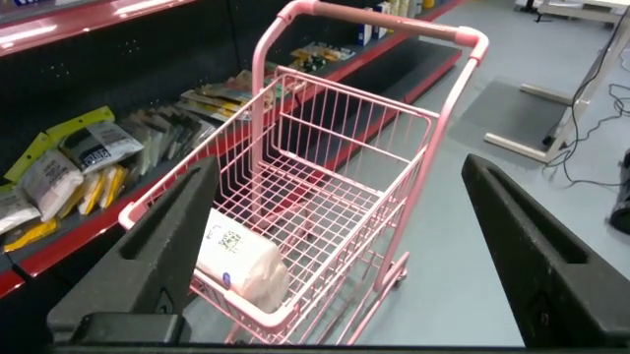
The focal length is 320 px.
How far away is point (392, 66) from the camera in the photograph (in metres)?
1.997

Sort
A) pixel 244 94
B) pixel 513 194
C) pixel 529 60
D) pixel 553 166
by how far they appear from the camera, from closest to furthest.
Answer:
pixel 513 194, pixel 244 94, pixel 553 166, pixel 529 60

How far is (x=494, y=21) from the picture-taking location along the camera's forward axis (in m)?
2.989

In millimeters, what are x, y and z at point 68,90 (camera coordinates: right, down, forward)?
(-656, -241, 867)

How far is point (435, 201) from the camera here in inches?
57.68

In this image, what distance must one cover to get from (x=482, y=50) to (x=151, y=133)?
834 millimetres

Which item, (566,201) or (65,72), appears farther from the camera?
(566,201)

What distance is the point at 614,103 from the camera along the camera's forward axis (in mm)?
2023

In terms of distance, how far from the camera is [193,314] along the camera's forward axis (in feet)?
3.617

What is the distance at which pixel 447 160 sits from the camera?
65.16 inches

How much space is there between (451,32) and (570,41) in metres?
3.001

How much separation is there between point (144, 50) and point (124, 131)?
279 millimetres

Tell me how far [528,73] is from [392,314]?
84.89 inches

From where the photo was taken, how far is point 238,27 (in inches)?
46.05

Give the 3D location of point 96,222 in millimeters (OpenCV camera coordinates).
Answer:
(-525, 107, 788)

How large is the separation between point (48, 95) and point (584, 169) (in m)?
2.209

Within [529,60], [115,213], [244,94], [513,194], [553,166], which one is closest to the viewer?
[513,194]

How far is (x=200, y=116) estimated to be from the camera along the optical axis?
1.038 metres

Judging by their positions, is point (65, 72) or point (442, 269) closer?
point (65, 72)

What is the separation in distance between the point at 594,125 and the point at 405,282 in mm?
1640

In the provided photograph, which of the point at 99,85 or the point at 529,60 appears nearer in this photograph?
the point at 99,85

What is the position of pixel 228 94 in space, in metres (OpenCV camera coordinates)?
(-0.285, -0.294, 1.115)

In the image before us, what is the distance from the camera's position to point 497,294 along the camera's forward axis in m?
1.146
